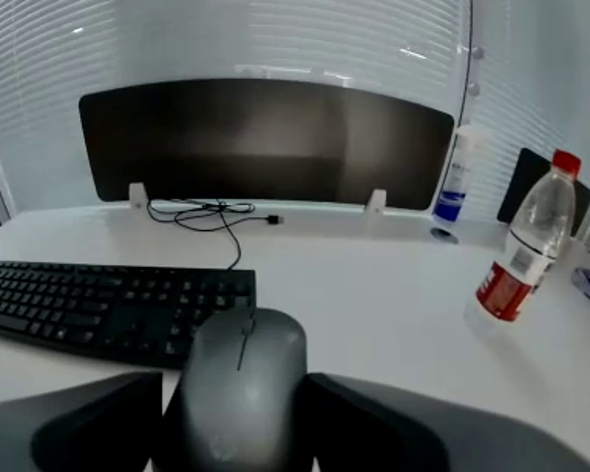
How far away does the grey mouse at (240, 395) sit from the point where this was shot, in mm?
Answer:
Around 72 mm.
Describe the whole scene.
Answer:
A white desk holds a black keyboard with a cable, and a dark mouse is close to the camera between the gripper's fingers. A clear plastic bottle with a red cap and red label is on the right, near a white and blue container. A dark panel runs along the back of the desk, with blinds behind it.
What is the direct line distance between the grey mouse at (240, 395) and the spot at (132, 59), in mm?
Answer:
Around 585 mm.
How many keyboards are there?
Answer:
There is one keyboard.
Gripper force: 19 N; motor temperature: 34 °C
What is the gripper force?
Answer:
The gripper force is 19 N.
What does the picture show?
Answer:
It shows a gripper at a mouse on a white desk, with a keyboard and a plastic bottle nearby.
